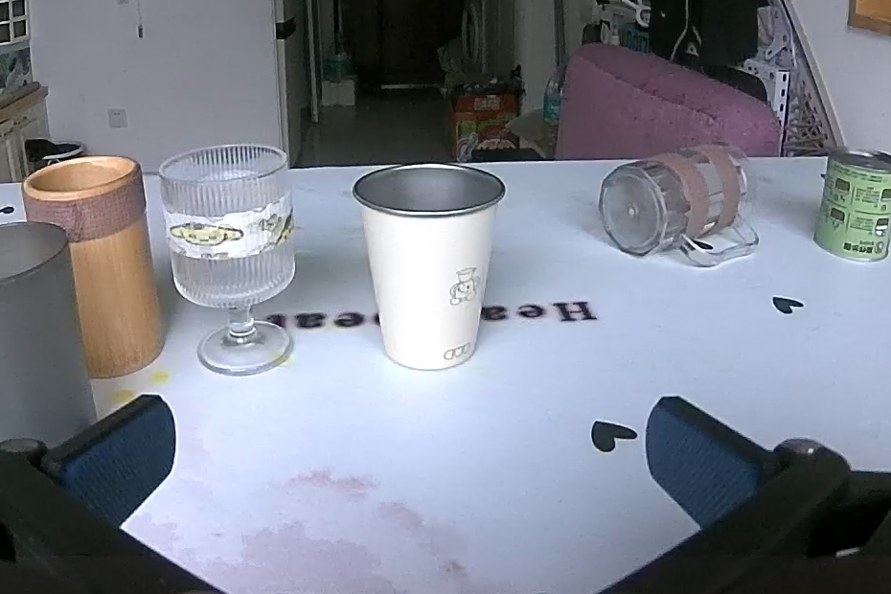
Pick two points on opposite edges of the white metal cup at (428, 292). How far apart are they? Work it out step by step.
Physical size ≈ 11.8 cm
Edges: (428, 164), (428, 370)
Size in the image = 370 − 164 = 206 px
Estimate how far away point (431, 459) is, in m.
0.329
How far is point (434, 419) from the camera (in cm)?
35.8
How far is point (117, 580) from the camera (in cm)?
6.3
